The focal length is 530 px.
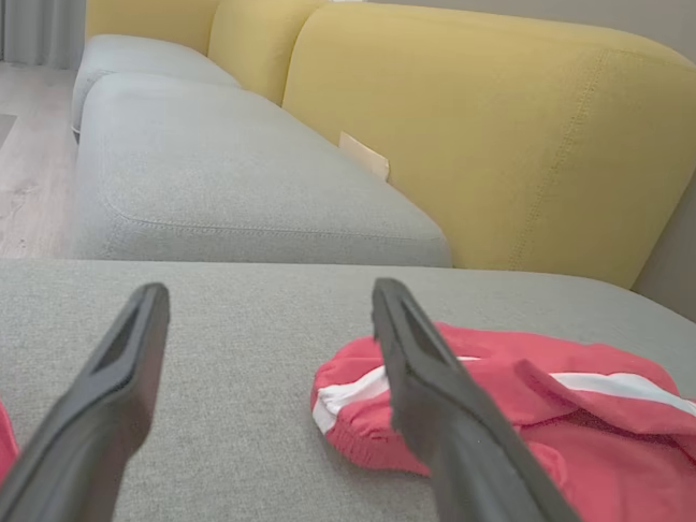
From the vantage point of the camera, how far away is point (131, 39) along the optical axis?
2274mm

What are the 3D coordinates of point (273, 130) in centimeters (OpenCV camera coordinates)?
(-15.7, -27.5, 109.2)

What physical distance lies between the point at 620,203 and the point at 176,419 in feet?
2.524

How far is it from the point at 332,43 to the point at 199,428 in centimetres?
131.3

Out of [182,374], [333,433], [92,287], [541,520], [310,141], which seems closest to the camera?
[541,520]

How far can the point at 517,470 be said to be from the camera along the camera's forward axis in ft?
0.227

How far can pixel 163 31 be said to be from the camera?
2.551 meters

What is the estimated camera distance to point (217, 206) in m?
0.689

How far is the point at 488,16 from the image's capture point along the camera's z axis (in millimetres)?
1016

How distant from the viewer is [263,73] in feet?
5.830

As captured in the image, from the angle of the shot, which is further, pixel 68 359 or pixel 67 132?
pixel 67 132

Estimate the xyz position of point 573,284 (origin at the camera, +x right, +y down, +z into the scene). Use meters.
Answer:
(0.274, 0.028, 0.693)

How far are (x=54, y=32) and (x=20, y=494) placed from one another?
3807 millimetres

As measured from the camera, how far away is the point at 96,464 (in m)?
0.066

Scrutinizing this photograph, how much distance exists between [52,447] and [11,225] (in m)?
1.370

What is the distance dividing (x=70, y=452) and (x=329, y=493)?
0.744ft

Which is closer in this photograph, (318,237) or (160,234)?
(160,234)

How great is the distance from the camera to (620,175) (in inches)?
32.08

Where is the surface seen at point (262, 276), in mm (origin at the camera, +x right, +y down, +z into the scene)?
(-80, 15, 487)

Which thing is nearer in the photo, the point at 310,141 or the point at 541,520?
the point at 541,520

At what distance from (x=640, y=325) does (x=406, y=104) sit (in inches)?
25.22

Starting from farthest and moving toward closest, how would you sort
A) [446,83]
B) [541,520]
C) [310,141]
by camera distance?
[310,141], [446,83], [541,520]

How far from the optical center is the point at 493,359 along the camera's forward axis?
1.082 ft
